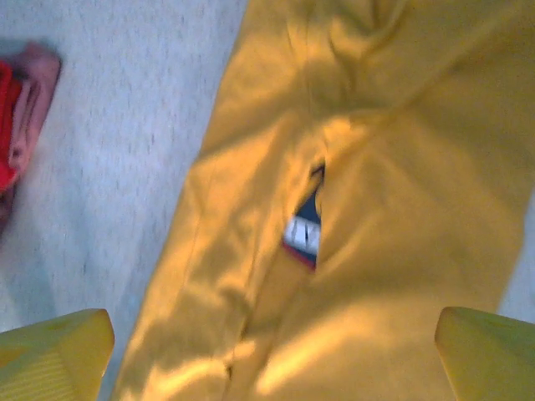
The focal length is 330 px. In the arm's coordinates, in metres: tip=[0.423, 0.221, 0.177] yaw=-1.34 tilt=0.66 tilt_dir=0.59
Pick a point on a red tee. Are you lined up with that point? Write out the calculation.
Red tee: at (4, 109)
Spot straight below the gripper: (329, 280)
Gap right in the image: about -0.306 m
Gap up in the image: about 0.163 m
Image right, in the arm's axes = (cos(yaw), sin(yaw)) = (cos(-1.34), sin(-1.34)) = (0.229, -0.973)
Image up, in the arm's axes = (-sin(yaw), cos(yaw)) = (0.973, 0.229)
Move = gap right * image right + gap up * image up = -0.306 * (0.229, -0.973) + 0.163 * (0.973, 0.229) = (0.089, 0.335) m
Target = tip + move = (0.423, 0.221) + (0.089, 0.335) = (0.512, 0.556) m
Distance to move = sqrt(0.089^2 + 0.335^2) = 0.347 m
Lined up (within 0.02 m)? 0.347 >= 0.02, so no
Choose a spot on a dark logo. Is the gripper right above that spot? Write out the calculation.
Dark logo: at (305, 230)
Spot straight below the gripper: (329, 280)
Gap right in the image: about -0.017 m
Gap up in the image: about 0.039 m
Image right, in the arm's axes = (cos(yaw), sin(yaw)) = (cos(-1.34), sin(-1.34)) = (0.229, -0.973)
Image up, in the arm's axes = (-sin(yaw), cos(yaw)) = (0.973, 0.229)
Move = gap right * image right + gap up * image up = -0.017 * (0.229, -0.973) + 0.039 * (0.973, 0.229) = (0.034, 0.025) m
Target = tip + move = (0.423, 0.221) + (0.034, 0.025) = (0.457, 0.246) m
Distance to move = sqrt(0.034^2 + 0.025^2) = 0.042 m
Lined up (within 0.02 m)? 0.042 >= 0.02, so no
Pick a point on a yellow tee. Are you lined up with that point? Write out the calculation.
Yellow tee: at (384, 167)
Spot straight below the gripper: (329, 280)
Gap right in the image: about 0.045 m
Gap up in the image: about 0.084 m
Image right, in the arm's axes = (cos(yaw), sin(yaw)) = (cos(-1.34), sin(-1.34)) = (0.229, -0.973)
Image up, in the arm's axes = (-sin(yaw), cos(yaw)) = (0.973, 0.229)
Move = gap right * image right + gap up * image up = 0.045 * (0.229, -0.973) + 0.084 * (0.973, 0.229) = (0.092, -0.025) m
Target = tip + move = (0.423, 0.221) + (0.092, -0.025) = (0.515, 0.196) m
Distance to move = sqrt(0.092^2 + (-0.025)^2) = 0.095 m
Lined up (within 0.02 m)? 0.095 >= 0.02, so no
